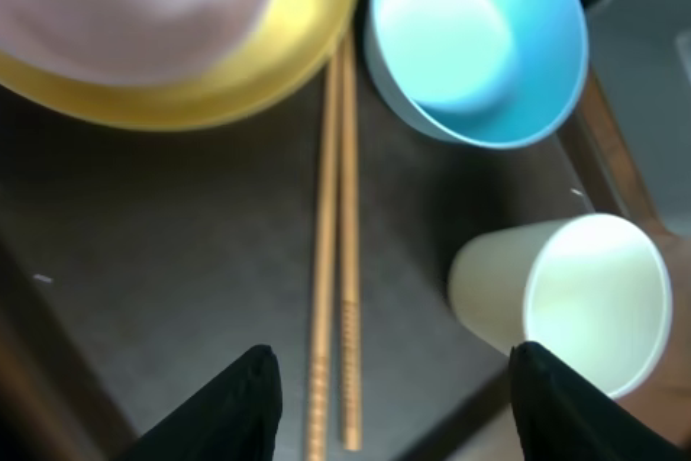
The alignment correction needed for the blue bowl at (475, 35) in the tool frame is 0.05 meters to the right and 0.04 meters up.
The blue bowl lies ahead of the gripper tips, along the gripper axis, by 0.21 meters.
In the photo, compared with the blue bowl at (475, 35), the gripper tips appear lower.
